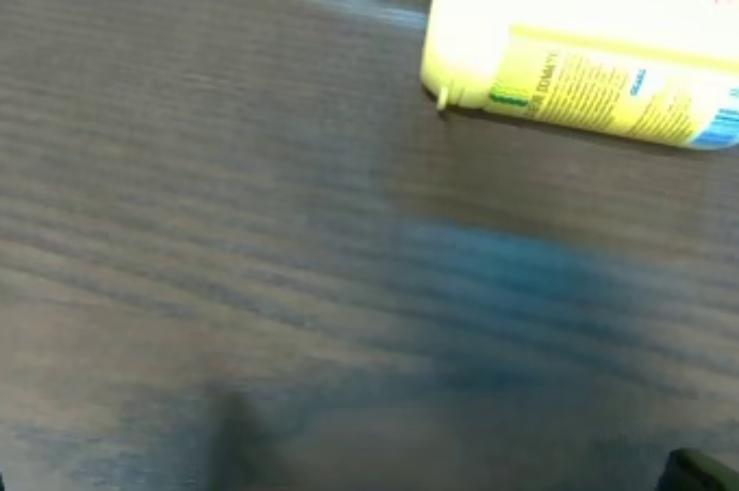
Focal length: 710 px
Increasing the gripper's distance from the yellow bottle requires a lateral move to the left.
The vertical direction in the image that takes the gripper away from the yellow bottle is down.
